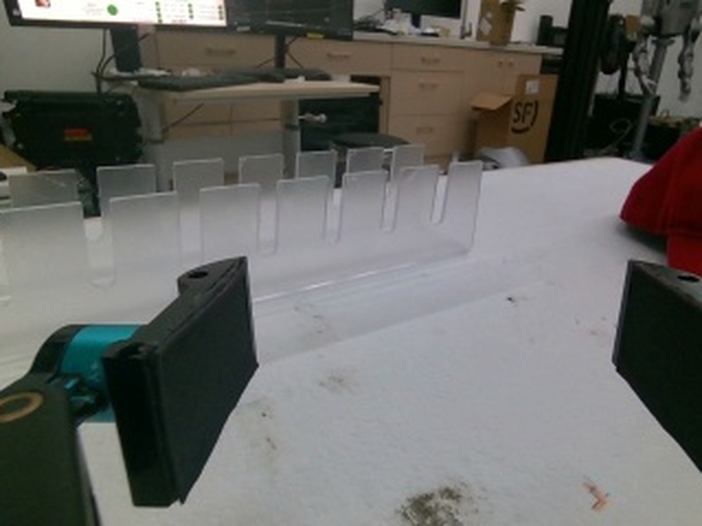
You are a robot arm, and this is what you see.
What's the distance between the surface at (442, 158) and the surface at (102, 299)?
About 3.2 metres

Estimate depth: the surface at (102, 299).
About 0.2 metres

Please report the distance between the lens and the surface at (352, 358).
About 0.2 metres

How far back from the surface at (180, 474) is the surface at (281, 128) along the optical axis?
About 2.0 metres

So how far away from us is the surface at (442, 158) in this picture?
About 3.2 metres

